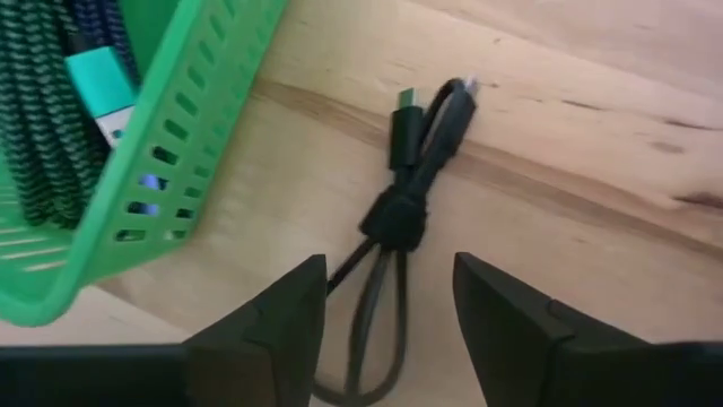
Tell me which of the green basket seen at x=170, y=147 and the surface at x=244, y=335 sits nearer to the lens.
The surface at x=244, y=335.
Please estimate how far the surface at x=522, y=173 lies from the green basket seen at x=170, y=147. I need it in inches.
About 4.2 inches.
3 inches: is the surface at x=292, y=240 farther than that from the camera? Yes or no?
Yes.
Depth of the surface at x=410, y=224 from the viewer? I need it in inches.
About 4.6 inches.
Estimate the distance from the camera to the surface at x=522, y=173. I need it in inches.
About 4.9 inches.
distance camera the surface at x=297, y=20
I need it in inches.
About 5.4 inches.
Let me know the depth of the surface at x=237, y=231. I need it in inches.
About 5.2 inches.
